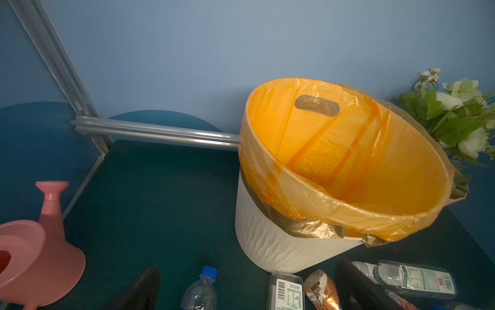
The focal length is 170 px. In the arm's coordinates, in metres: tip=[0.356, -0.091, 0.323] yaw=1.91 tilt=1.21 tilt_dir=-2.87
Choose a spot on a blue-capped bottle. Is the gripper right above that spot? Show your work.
Blue-capped bottle: pixel (200, 295)
Going straight down, the gripper lands: below the picture
Error right in the picture ≈ -0.027 m
Error up in the picture ≈ 0.030 m
Picture right, in the arm's axes = (cos(yaw), sin(yaw)) = (cos(1.91), sin(1.91)) = (-0.333, 0.943)
Picture up, in the arm's axes = (-sin(yaw), cos(yaw)) = (-0.943, -0.333)
Move = error right * picture right + error up * picture up = -0.027 * (-0.333, 0.943) + 0.030 * (-0.943, -0.333) = (-0.019, -0.035) m
Target = tip + move = (0.356, -0.091) + (-0.019, -0.035) = (0.337, -0.126) m
Distance to move = sqrt((-0.019)^2 + (-0.035)^2) = 0.040 m
Lined up (within 0.02 m)? 0.040 >= 0.02, so no
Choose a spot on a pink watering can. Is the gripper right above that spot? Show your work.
Pink watering can: pixel (42, 264)
Going straight down, the gripper lands: below the picture
Error right in the picture ≈ -0.260 m
Error up in the picture ≈ 0.055 m
Picture right, in the arm's axes = (cos(yaw), sin(yaw)) = (cos(1.91), sin(1.91)) = (-0.333, 0.943)
Picture up, in the arm's axes = (-sin(yaw), cos(yaw)) = (-0.943, -0.333)
Move = error right * picture right + error up * picture up = -0.260 * (-0.333, 0.943) + 0.055 * (-0.943, -0.333) = (0.035, -0.263) m
Target = tip + move = (0.356, -0.091) + (0.035, -0.263) = (0.391, -0.354) m
Distance to move = sqrt(0.035^2 + (-0.263)^2) = 0.265 m
Lined up (within 0.02 m)? 0.265 >= 0.02, so no
